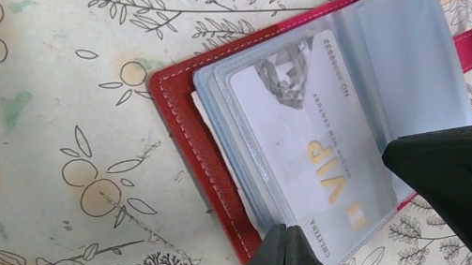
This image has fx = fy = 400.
The pale VIP card at 295,94 and the card holder at 383,28: which is further from the camera? Answer: the card holder
Along its longest axis, how long is the pale VIP card at 295,94? Answer: 8.6 cm
Quick check: how far is the pale VIP card at 295,94 from the card holder at 383,28? Answer: 5.8 cm
